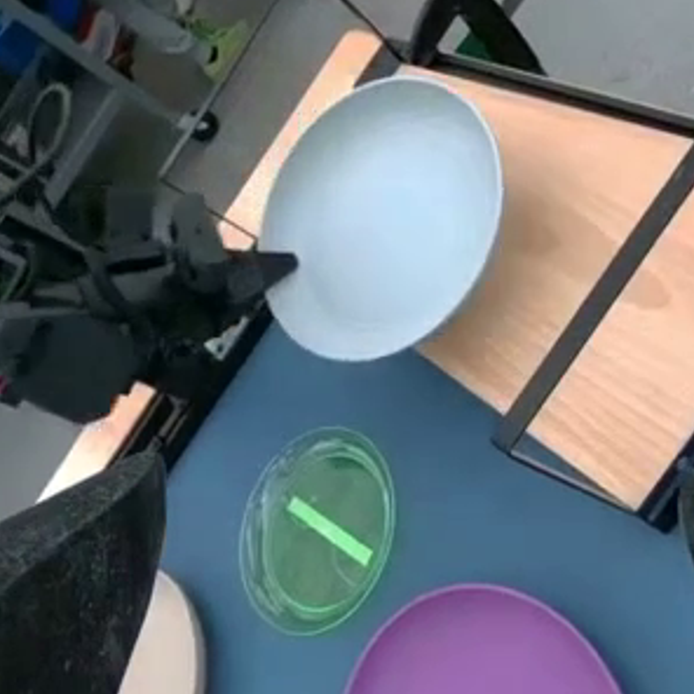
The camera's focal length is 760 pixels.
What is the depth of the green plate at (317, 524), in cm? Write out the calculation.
Actual span ≈ 15.7 cm
Edges: (272, 622), (365, 436)
Apparent span = sqrt((365 - 272)^2 + (622 - 436)^2) = 208 px
Depth = focal length * actual span / apparent span = 760 * 15.7 / 208 = 57.4 cm
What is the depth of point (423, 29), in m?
0.658
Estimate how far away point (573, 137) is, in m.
0.497
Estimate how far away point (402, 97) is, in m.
0.511
